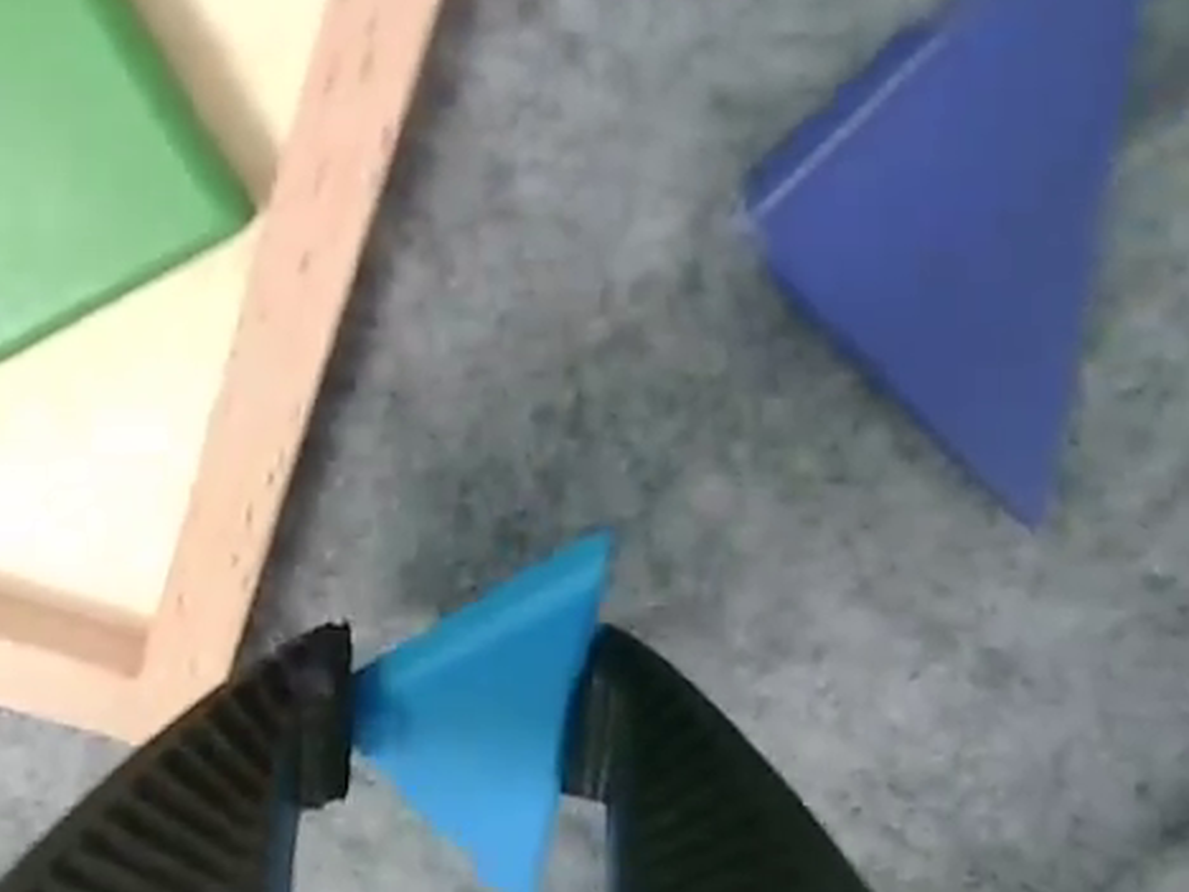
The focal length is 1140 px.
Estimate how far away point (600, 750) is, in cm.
11.6
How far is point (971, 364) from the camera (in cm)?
11.5
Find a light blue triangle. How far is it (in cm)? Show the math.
Location: (483, 738)
Endpoints: (359, 683), (568, 726)
Size in pixels = sqrt((568 - 359)**2 + (726 - 683)**2) = 213 px
Actual size ~ 2.2 cm
Depth = focal length * actual size / size in pixels = 1140 * 2.2 / 213 = 11.8 cm
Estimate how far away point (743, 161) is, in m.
0.115
